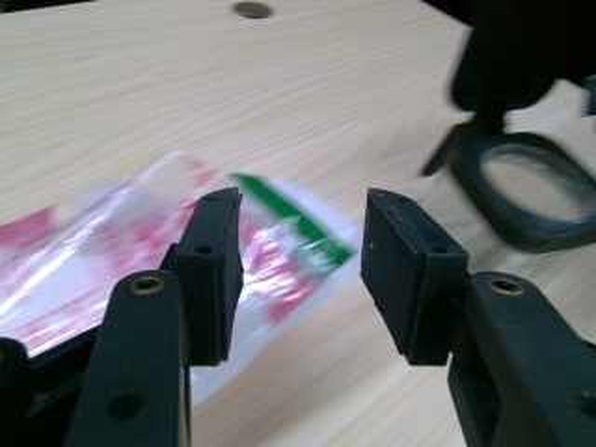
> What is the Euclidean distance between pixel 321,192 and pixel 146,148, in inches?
5.4
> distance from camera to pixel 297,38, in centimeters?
45.6
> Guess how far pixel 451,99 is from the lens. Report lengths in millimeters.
229
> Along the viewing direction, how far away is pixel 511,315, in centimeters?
6.7
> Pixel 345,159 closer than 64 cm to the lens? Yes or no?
yes
